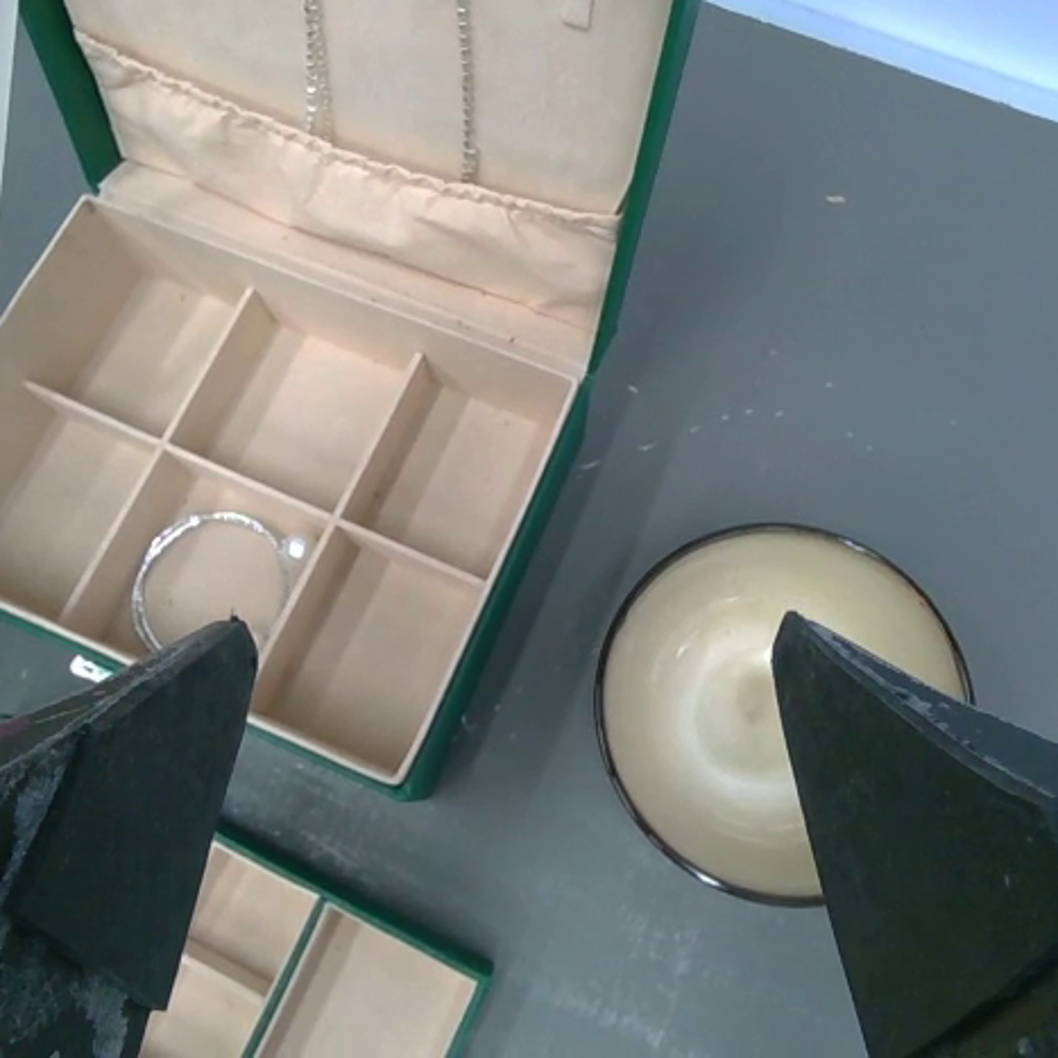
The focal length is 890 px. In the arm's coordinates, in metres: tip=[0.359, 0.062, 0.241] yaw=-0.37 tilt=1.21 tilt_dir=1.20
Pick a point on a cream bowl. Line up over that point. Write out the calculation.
Cream bowl: pixel (707, 710)
Where the gripper would land: (514, 755)
Error right in the image ~ 0.076 m
Error up in the image ~ 0.017 m
Image right, in the arm's axes = (cos(yaw), sin(yaw)) = (cos(-0.37), sin(-0.37)) = (0.932, -0.362)
Image up, in the arm's axes = (-sin(yaw), cos(yaw)) = (0.362, 0.932)
Move = error right * image right + error up * image up = 0.076 * (0.932, -0.362) + 0.017 * (0.362, 0.932) = (0.077, -0.012) m
Target = tip + move = (0.359, 0.062) + (0.077, -0.012) = (0.436, 0.050) m
Length of the move = sqrt(0.077**2 + (-0.012)**2) = 0.078 m
Lined up before the move (within 0.02 m)? 0.078 >= 0.02, so no
